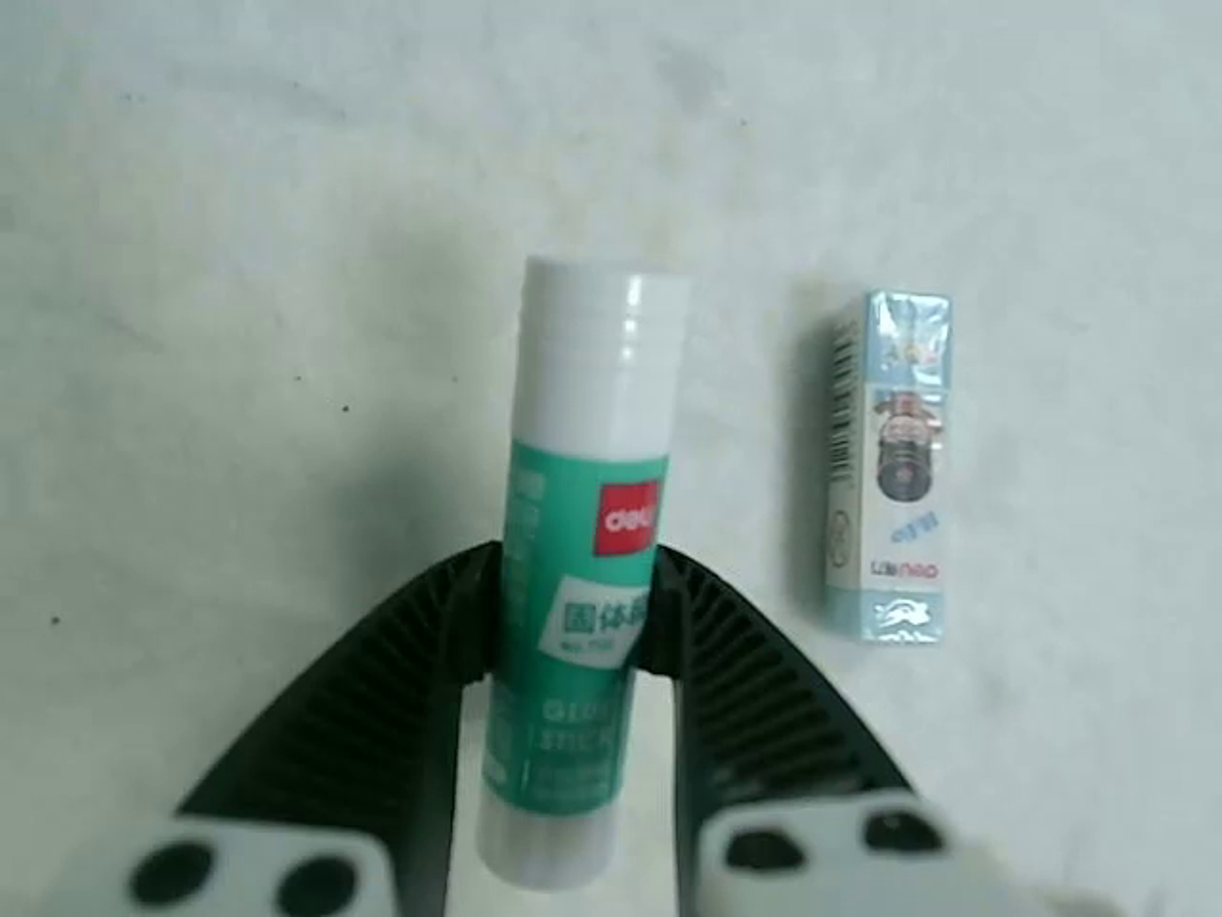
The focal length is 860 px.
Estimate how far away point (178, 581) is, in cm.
14.2
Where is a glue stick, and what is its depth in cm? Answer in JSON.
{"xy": [583, 574], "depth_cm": 11.4}
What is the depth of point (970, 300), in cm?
16.6
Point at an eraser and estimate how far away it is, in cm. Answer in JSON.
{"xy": [888, 470], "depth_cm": 14.5}
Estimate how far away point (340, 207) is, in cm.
15.3
